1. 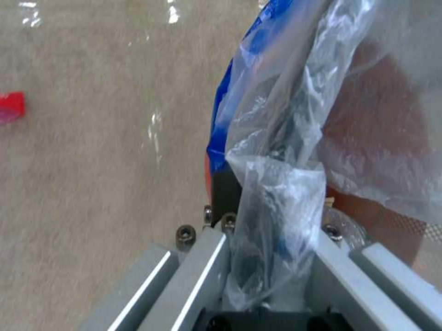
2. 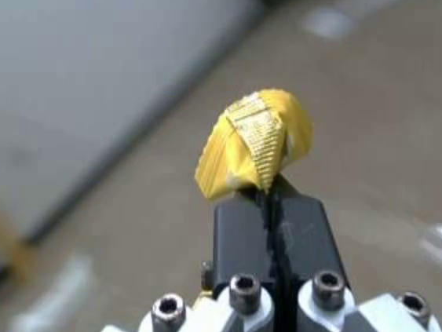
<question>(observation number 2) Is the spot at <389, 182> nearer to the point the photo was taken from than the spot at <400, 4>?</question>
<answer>yes</answer>
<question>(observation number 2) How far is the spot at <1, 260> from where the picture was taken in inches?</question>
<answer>Approximately 73.8 in.</answer>
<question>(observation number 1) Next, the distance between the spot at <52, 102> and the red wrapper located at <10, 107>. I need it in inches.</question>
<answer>They're about 2.2 in apart.</answer>
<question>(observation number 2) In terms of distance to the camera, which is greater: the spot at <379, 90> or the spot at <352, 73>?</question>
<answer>The spot at <352, 73>, I'd say.</answer>
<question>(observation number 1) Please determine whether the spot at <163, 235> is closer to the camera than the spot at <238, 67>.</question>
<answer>no</answer>
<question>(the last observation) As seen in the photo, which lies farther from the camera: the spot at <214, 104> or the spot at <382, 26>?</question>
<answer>I'd go with the spot at <214, 104>.</answer>
